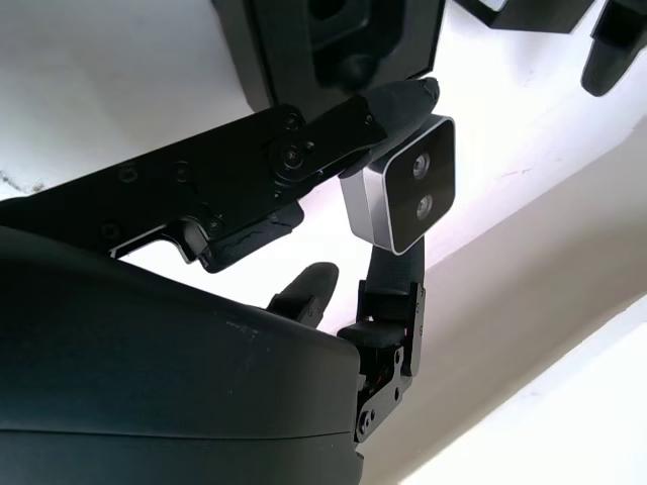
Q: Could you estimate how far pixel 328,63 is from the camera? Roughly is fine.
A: Approx. 16 centimetres
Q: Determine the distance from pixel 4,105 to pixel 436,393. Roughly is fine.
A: Approx. 105 centimetres
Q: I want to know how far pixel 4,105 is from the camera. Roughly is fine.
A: Approx. 14 centimetres
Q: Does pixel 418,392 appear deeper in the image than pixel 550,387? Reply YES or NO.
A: YES
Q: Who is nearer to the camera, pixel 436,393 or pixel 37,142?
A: Pixel 37,142
